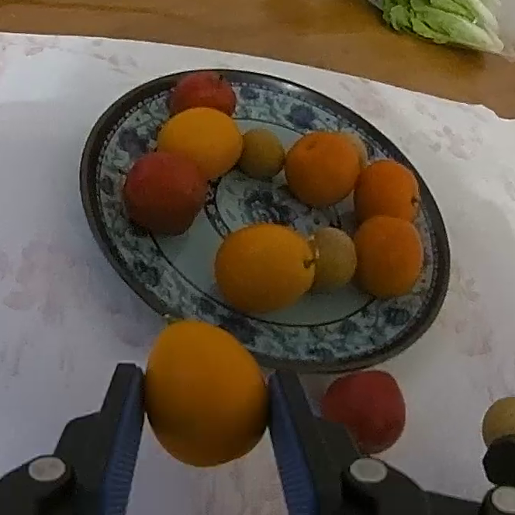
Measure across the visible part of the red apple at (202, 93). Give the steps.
Real span ~ 3.0 cm
Edges: (171, 93), (234, 93)
Span in the image = 234 - 171 = 63 px
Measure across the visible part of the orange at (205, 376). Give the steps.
Real span ~ 3.6 cm
Edges: (205, 324), (205, 466)
Span in the image = 466 - 324 = 142 px
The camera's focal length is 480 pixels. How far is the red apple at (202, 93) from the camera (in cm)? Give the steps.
Distance = focal length * real span / span in the image = 480 * 3.0 / 63 = 22.9 cm
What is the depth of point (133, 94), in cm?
22.2
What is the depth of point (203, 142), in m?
0.194
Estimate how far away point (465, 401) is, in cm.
18.4
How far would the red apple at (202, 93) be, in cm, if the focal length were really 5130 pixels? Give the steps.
Distance = focal length * real span / span in the image = 5130 * 3.0 / 63 = 244.3 cm
